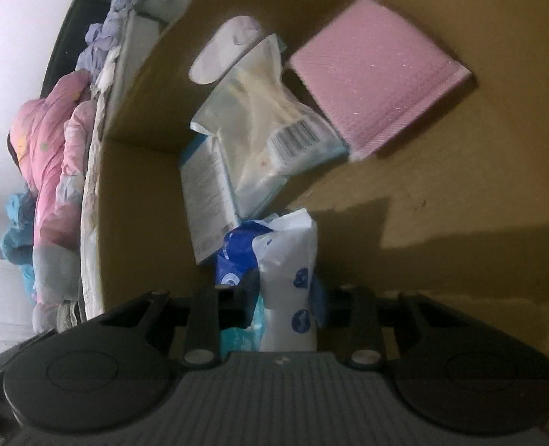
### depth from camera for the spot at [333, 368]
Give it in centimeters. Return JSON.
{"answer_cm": 5.5}

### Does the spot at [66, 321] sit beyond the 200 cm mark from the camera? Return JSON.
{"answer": false}

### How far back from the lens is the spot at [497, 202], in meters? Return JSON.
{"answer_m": 0.122}

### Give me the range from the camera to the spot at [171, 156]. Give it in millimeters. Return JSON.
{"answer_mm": 295}

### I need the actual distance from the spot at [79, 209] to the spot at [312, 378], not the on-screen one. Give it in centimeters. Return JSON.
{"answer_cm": 95.1}

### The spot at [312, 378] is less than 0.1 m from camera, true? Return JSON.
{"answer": true}

